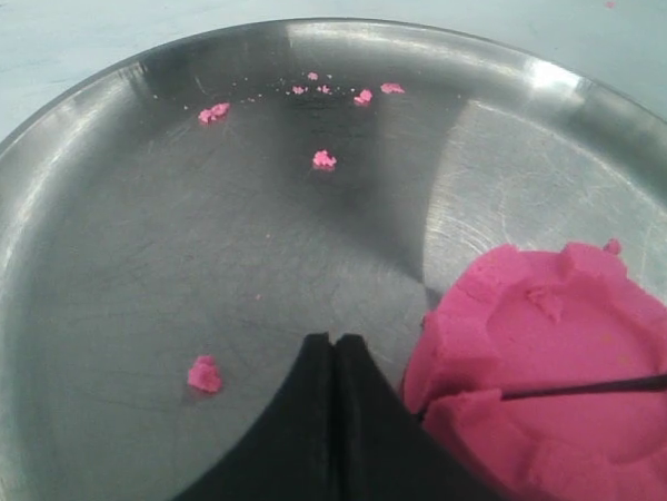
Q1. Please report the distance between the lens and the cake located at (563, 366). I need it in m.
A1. Approx. 0.121 meters

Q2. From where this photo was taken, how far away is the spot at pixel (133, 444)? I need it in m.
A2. Approx. 0.128 meters

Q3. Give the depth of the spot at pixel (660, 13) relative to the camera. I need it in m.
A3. Approx. 0.323 meters

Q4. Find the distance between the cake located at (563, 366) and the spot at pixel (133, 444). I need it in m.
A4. Approx. 0.098 meters

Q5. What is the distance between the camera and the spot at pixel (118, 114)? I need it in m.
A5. Approx. 0.182 meters

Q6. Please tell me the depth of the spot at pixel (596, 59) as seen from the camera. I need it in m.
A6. Approx. 0.276 meters

